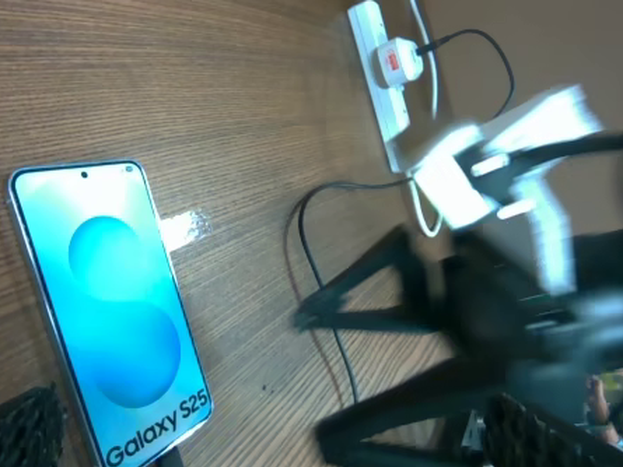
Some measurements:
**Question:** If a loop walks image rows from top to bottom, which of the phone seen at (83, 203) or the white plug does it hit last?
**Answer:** the phone

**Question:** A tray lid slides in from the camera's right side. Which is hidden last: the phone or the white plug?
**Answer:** the phone

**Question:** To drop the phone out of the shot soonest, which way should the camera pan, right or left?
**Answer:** right

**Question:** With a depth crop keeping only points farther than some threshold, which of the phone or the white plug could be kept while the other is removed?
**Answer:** the white plug

